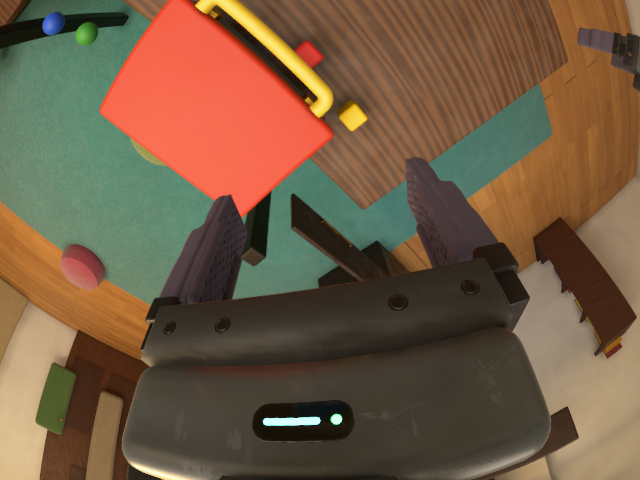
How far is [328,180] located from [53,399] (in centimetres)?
312.7

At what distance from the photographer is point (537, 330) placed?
174.8cm

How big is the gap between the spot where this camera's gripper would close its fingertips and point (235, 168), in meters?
0.231

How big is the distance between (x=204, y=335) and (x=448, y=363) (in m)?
0.057

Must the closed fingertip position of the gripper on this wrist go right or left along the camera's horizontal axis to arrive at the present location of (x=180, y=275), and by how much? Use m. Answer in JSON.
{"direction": "left", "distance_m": 0.055}

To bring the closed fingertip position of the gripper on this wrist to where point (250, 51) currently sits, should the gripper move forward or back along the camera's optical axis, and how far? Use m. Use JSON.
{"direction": "forward", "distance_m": 0.102}

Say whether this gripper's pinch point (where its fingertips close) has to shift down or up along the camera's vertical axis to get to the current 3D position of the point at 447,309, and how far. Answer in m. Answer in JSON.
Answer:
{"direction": "down", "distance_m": 0.039}

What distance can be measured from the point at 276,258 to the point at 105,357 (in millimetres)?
2485

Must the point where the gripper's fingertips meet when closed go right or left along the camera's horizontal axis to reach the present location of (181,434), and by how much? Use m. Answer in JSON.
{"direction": "left", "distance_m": 0.029}

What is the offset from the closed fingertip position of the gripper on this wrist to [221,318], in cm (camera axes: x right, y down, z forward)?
(-2.6, 4.4, -8.4)

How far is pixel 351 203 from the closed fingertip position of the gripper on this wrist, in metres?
1.327

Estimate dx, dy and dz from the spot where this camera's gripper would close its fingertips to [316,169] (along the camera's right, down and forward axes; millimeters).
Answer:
(-17, -311, 1157)

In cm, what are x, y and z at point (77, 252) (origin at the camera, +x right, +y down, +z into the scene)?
(-162.3, 8.4, 139.3)

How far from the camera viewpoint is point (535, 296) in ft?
6.245

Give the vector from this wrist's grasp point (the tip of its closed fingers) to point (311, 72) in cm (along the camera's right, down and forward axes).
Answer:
(-1.0, -15.8, 11.6)

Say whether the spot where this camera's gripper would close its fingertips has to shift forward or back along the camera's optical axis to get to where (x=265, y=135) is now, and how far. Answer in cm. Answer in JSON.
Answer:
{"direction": "forward", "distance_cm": 16.7}

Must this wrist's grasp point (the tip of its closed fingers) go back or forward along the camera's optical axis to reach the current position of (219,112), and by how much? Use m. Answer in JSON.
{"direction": "forward", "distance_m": 0.140}

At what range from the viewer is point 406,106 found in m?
0.395

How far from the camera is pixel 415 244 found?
173.6 cm

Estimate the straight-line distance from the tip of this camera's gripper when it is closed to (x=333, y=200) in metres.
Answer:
1.298
